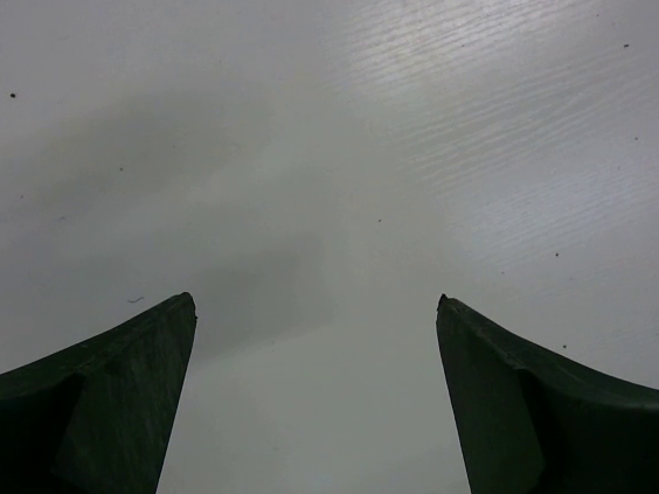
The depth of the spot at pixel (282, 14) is 23 cm.
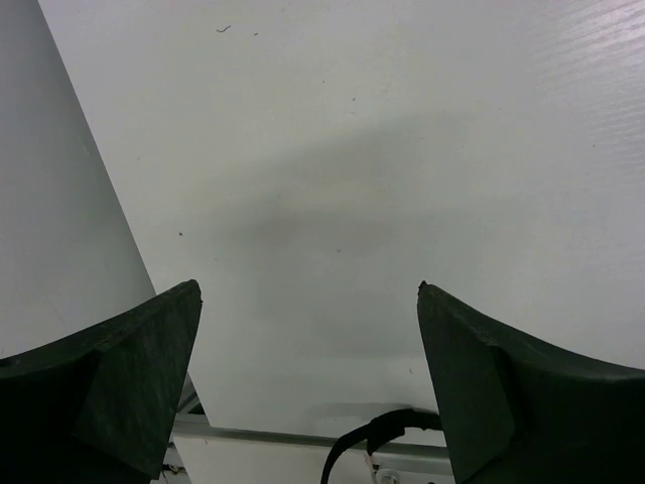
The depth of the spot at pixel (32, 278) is 33 cm.
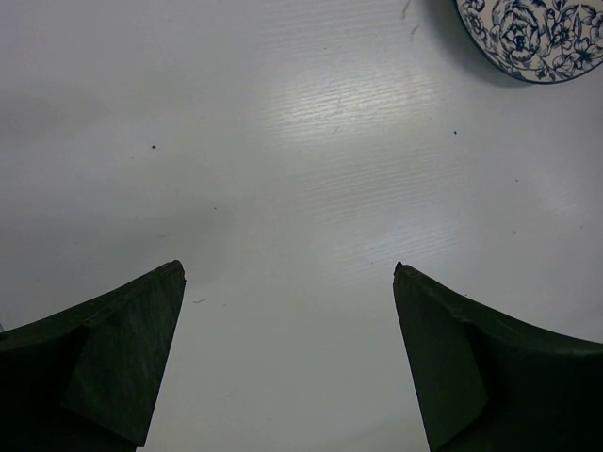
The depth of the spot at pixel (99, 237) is 27 cm.
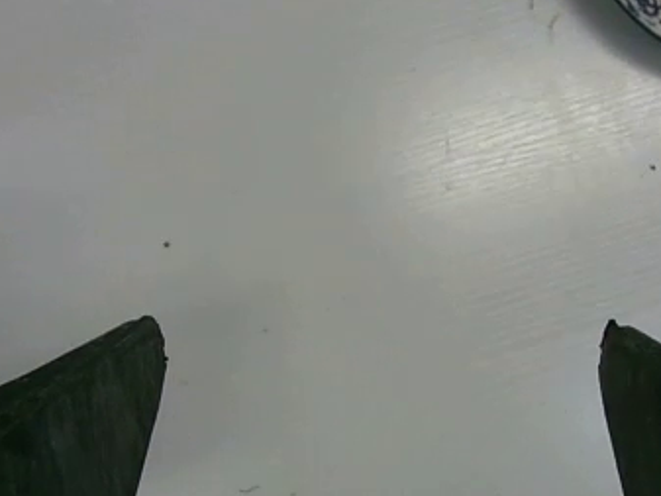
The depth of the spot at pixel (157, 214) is 37 cm.
